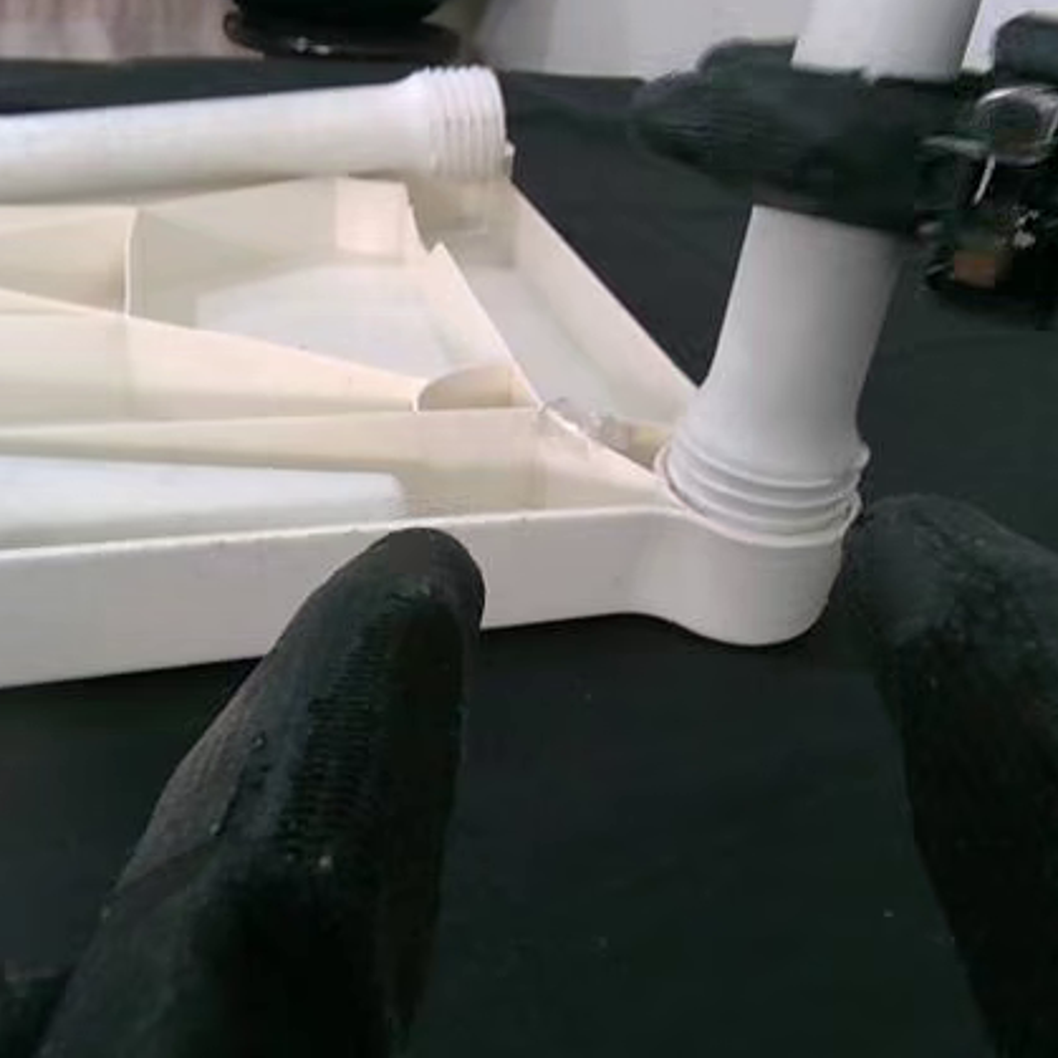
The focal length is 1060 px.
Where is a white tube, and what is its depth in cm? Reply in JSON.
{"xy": [435, 122], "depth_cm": 43.7}
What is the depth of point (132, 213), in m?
0.405
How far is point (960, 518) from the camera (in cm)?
8.7
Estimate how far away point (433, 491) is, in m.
0.276
